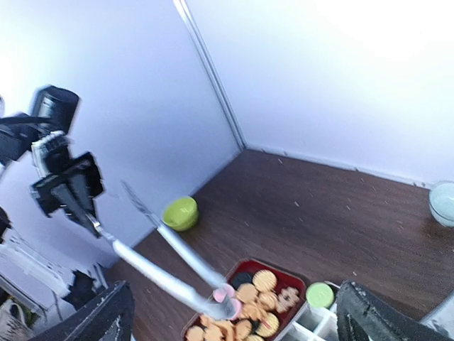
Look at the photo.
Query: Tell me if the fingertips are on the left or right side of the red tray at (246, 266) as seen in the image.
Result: left
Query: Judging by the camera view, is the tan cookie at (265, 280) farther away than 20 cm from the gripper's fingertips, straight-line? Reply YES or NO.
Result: YES
